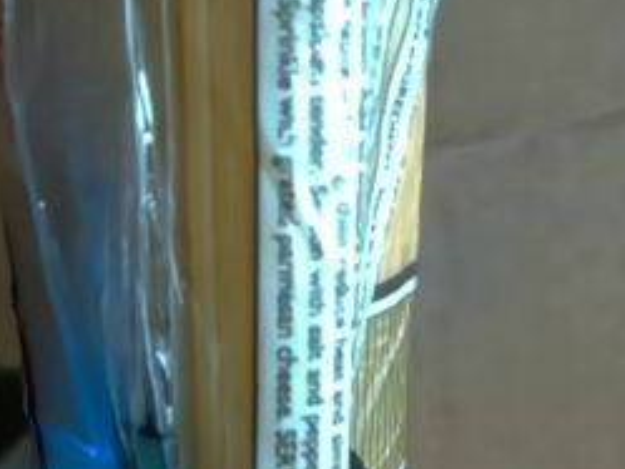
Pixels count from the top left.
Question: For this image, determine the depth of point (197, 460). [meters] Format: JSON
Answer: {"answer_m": 0.062}

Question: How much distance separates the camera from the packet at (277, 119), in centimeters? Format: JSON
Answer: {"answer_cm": 5.5}

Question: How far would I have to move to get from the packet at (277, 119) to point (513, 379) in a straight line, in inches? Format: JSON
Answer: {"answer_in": 6.9}

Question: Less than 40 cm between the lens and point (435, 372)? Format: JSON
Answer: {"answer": true}

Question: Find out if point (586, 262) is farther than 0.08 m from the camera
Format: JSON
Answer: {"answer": true}

